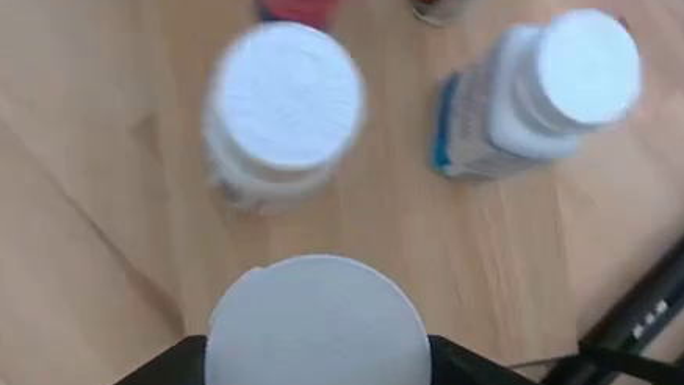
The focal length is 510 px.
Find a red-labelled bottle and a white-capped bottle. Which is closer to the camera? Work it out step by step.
Red-labelled bottle: pixel (312, 5), depth: about 21.5 cm
White-capped bottle: pixel (551, 86), depth: about 16.9 cm
Depths: 16.9 < 21.5
Closer: white-capped bottle
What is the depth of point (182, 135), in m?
0.234
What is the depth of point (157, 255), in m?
0.276
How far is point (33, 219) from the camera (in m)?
0.268
